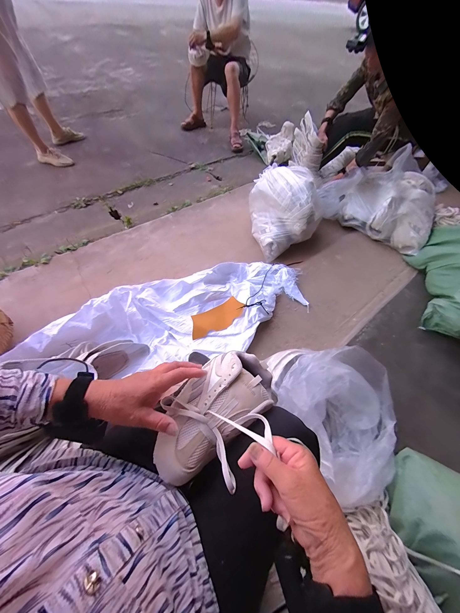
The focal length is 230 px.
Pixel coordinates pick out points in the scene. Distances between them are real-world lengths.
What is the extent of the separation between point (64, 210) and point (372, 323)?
1.777 m

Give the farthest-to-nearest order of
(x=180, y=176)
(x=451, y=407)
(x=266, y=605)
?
(x=180, y=176) > (x=451, y=407) > (x=266, y=605)

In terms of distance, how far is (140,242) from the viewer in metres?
1.200

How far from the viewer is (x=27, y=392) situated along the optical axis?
0.263 m

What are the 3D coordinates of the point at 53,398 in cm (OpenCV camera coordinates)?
(-21.1, 10.9, 27.1)

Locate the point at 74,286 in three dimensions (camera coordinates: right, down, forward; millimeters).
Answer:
(-697, -88, 1018)

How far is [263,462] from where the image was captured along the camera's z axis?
0.258 metres

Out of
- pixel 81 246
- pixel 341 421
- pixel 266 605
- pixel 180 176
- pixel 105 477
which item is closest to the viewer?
pixel 105 477

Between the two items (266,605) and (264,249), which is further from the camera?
(264,249)

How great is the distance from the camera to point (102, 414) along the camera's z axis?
0.287 m

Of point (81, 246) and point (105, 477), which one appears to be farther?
point (81, 246)

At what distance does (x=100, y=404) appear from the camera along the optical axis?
0.943 feet

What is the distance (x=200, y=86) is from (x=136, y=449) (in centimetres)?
286.6

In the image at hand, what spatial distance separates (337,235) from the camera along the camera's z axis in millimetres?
1359

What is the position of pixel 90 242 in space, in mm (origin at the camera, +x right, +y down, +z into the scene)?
(-713, -327, 1161)

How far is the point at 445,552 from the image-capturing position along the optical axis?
43.6 cm

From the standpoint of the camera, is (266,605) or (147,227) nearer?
(266,605)

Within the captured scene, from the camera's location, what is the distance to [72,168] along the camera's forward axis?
5.146 ft

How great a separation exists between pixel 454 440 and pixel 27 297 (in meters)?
1.724

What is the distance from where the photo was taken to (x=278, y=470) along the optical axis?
0.813 feet

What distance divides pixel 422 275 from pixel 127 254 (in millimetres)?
1504

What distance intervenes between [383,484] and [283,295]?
26.80 inches

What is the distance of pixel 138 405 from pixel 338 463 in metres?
0.604
